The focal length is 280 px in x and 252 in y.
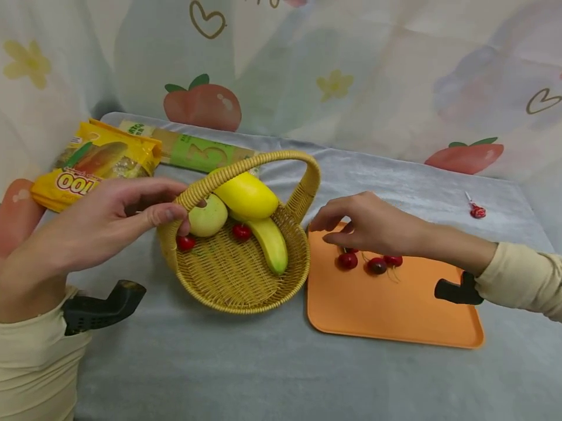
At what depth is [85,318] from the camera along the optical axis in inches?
9.12

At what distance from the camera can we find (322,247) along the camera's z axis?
0.52 metres

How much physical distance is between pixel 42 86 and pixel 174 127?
22.7 centimetres

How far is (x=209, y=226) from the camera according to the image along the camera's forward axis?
410mm

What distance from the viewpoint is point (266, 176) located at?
57.0 centimetres

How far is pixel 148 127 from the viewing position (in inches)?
21.08

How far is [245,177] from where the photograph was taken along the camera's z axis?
0.42 meters

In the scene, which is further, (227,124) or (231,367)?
(227,124)

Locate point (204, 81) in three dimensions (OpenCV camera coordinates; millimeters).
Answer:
(-144, -266, 519)

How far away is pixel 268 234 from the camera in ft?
1.47

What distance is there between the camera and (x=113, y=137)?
437 millimetres

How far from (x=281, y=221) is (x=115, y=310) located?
286mm

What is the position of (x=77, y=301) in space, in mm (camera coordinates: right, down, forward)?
(-179, 89, 239)

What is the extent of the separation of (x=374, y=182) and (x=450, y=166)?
222mm

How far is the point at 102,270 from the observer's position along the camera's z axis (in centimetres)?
39.1

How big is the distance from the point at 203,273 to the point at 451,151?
618 mm

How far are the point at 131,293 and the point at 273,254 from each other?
229mm

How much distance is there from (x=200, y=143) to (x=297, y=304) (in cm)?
37.3

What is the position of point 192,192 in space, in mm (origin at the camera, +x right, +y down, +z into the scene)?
(-77, -18, 241)
